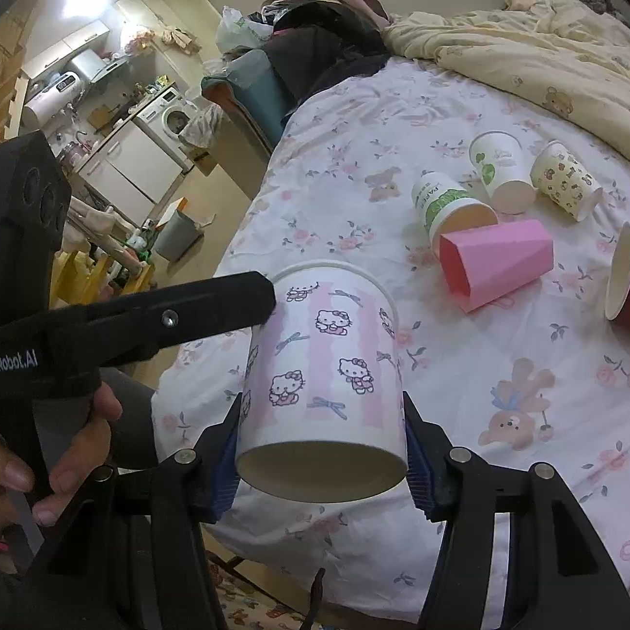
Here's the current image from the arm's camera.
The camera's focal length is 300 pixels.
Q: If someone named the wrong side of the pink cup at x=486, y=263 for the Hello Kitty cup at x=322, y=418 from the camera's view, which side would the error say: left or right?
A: right
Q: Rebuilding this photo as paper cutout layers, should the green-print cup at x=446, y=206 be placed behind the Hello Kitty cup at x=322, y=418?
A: yes
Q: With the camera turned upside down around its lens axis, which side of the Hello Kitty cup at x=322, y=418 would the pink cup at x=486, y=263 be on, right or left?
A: left
